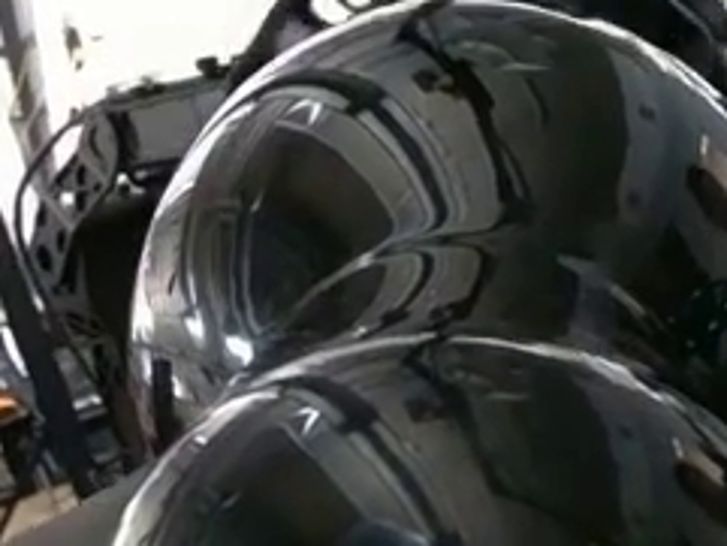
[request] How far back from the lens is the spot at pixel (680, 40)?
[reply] about 0.292 meters
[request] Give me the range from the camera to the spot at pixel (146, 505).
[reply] about 0.077 meters
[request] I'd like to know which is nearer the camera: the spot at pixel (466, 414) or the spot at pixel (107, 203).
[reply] the spot at pixel (466, 414)
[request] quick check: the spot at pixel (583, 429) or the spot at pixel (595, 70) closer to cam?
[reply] the spot at pixel (583, 429)
